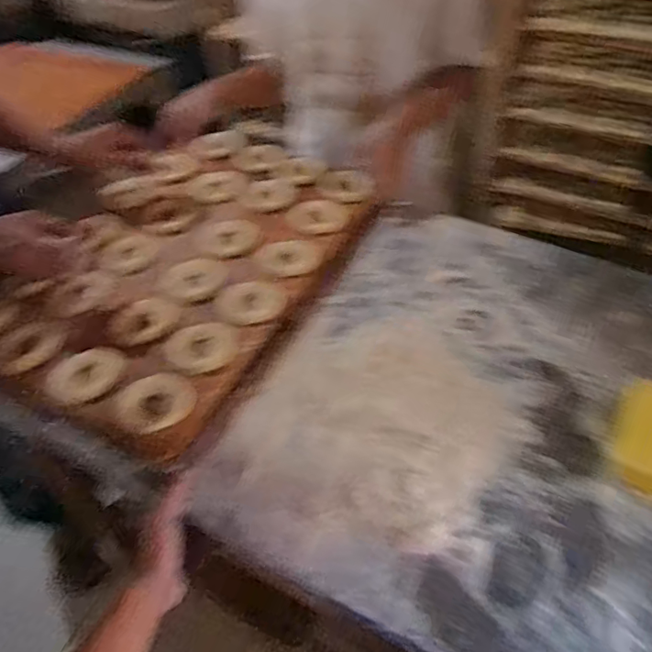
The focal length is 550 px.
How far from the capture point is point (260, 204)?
978mm

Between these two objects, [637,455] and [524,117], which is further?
[524,117]

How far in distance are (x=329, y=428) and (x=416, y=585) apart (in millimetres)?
205

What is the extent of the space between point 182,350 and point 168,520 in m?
0.214

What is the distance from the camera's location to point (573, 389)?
69.8 centimetres

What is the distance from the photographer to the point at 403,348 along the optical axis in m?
0.771

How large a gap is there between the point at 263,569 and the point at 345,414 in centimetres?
19.9

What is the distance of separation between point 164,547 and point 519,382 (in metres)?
0.469

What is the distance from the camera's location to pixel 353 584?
1.938ft

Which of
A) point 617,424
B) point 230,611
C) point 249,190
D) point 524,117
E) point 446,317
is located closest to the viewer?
point 230,611

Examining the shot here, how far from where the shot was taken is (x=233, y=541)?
62.8 centimetres

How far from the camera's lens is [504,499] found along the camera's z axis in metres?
0.628

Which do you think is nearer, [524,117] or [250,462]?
[250,462]

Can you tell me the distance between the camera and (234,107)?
110.5cm

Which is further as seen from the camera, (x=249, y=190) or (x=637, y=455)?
(x=249, y=190)

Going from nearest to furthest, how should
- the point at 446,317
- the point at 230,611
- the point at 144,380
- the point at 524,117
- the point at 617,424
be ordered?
the point at 230,611, the point at 617,424, the point at 144,380, the point at 446,317, the point at 524,117

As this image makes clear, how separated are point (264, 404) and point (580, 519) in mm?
399

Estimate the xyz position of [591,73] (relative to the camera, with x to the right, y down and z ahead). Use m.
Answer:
(0.766, -0.730, 1.487)

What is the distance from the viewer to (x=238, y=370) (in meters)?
0.755

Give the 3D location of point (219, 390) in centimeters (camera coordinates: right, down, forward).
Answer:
(-13.8, 8.2, 73.2)

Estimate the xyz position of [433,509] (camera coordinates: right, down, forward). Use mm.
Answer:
(122, 207, 628)

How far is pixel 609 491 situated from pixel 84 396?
65.2 centimetres

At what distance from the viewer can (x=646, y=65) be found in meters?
1.404
